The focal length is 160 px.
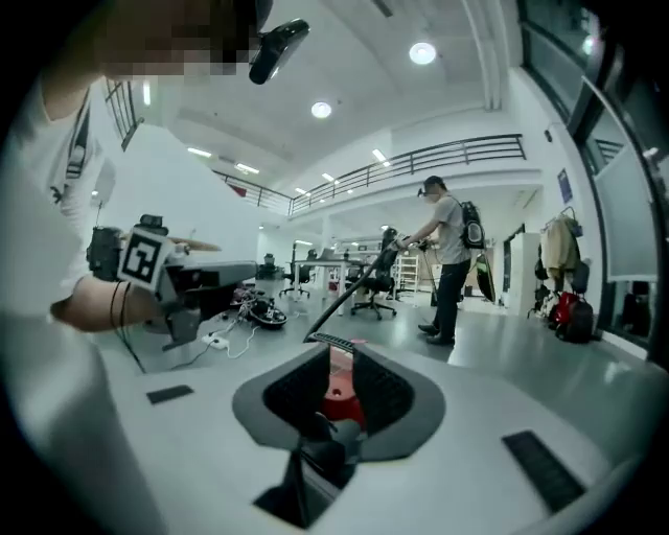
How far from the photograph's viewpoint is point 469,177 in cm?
237.0

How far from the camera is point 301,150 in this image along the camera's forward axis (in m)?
5.946

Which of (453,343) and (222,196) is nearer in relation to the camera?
(453,343)

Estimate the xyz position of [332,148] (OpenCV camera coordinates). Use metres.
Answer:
(-0.358, -4.827, 5.598)

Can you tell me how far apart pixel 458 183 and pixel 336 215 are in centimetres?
353.6

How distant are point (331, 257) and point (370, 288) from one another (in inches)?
40.69

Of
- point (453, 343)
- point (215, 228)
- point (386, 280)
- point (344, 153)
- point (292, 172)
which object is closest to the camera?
point (453, 343)

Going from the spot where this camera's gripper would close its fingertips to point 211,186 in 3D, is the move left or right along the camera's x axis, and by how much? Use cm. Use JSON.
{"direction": "left", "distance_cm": 302.6}

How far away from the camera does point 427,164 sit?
3.163 meters

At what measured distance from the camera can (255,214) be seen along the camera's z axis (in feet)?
14.140

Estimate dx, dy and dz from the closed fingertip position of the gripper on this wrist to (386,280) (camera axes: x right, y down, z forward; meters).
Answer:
(0.601, 0.143, 1.935)

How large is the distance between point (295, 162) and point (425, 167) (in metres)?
6.185

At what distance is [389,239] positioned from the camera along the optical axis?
2.067m

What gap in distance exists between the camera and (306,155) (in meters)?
6.152

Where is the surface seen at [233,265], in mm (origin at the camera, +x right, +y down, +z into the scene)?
(-149, 0, 192)

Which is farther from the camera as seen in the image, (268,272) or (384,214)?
(268,272)

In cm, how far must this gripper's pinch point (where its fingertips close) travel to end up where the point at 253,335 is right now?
144.7

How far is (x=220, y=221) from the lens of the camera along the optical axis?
3165 millimetres

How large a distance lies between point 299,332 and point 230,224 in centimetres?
362.6

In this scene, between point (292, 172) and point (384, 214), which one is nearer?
point (384, 214)

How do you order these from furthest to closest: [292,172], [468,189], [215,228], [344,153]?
[292,172] → [344,153] → [215,228] → [468,189]

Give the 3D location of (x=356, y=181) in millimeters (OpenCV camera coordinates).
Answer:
(483, -2660, 4574)

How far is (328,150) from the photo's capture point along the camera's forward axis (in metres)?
5.735

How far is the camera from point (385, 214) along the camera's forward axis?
463.2 centimetres

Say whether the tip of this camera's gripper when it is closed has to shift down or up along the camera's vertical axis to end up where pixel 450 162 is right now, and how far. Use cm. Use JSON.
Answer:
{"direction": "up", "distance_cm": 243.2}

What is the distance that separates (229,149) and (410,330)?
9545mm

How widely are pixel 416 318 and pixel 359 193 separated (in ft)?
11.347
